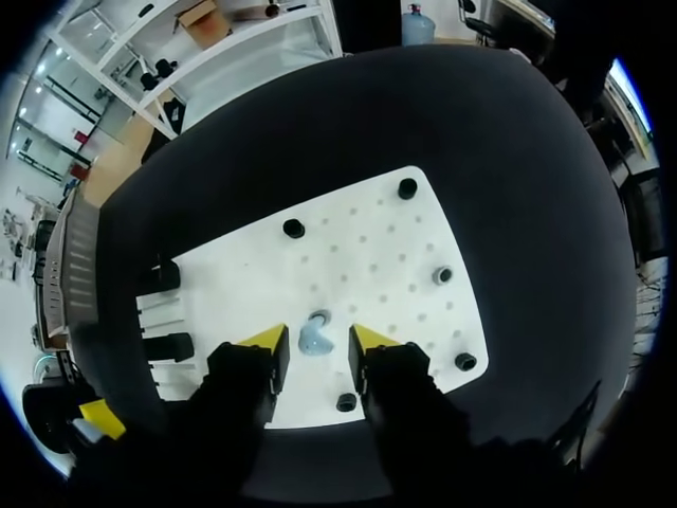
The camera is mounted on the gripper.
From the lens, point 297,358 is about 135 millimetres away.
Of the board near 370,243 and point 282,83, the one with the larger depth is point 282,83.
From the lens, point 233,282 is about 155 millimetres away.
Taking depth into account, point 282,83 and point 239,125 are 75 millimetres apart.
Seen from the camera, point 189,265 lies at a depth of 167 millimetres.
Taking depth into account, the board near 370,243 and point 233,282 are 102 millimetres apart.
